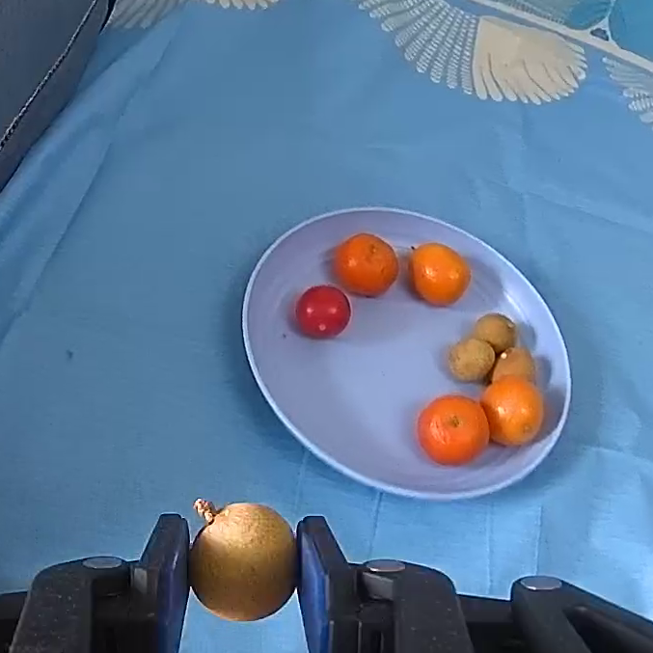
Operator: Would the round tan longan @ [241, 560] need a longer hook than the small red tomato @ [323, 311] to pull it in to the camera?
Robot: No
Operator: In OpenGL-style texture coordinates with v = 0 at the bottom of the image, which has the smaller v, the small red tomato @ [323, 311] or the round tan longan @ [241, 560]?
Robot: The round tan longan
